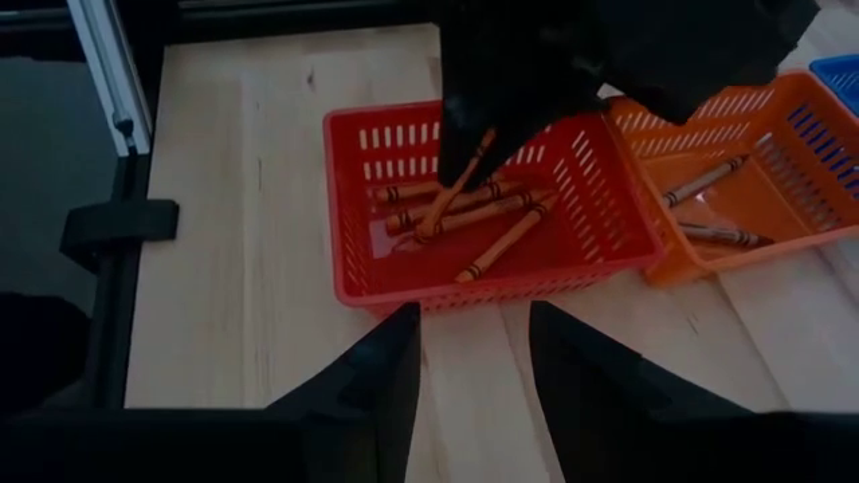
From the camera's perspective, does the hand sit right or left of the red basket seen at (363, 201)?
right

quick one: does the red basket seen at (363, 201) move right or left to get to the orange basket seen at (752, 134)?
right

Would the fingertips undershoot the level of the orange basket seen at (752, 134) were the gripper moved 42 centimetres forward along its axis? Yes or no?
no

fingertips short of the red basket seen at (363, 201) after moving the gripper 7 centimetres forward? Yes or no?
yes

